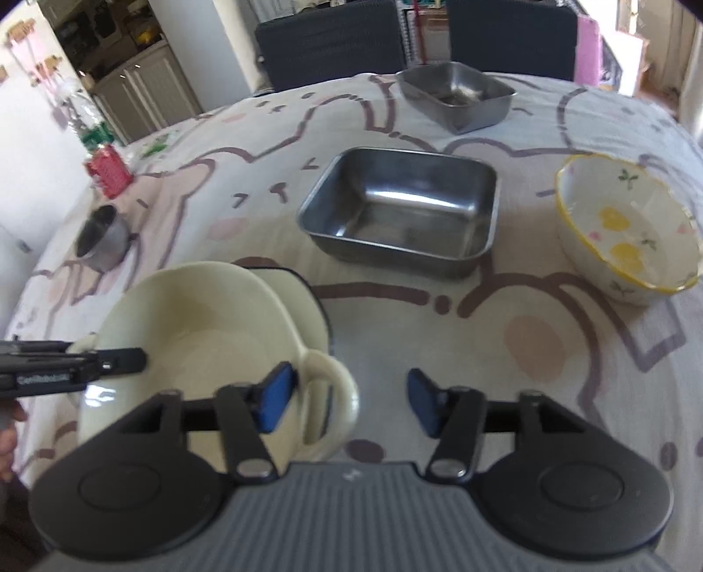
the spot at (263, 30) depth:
63.9cm.
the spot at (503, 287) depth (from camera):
22.3cm.
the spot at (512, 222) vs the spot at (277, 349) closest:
The spot at (277, 349).
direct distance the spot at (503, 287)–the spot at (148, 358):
26.0cm.
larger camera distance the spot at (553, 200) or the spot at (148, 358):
The spot at (553, 200).
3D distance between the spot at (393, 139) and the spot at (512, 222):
17.4cm.
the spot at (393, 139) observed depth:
34.4cm.
